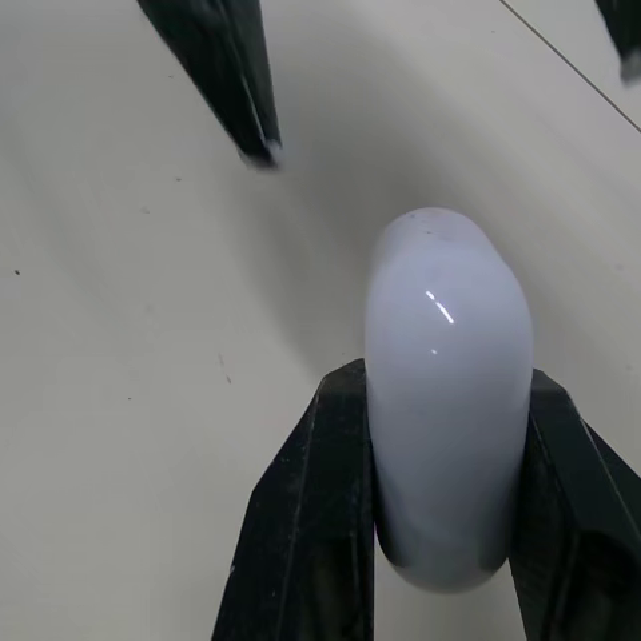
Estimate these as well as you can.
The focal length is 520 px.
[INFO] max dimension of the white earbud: 0.05 metres
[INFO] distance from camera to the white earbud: 0.06 metres
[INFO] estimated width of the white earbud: 0.02 metres
